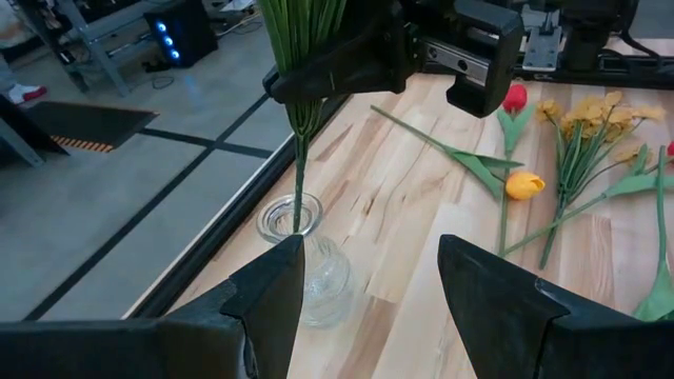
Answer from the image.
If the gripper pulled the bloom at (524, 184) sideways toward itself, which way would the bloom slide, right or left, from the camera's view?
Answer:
left
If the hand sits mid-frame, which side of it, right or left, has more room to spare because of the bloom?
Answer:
left
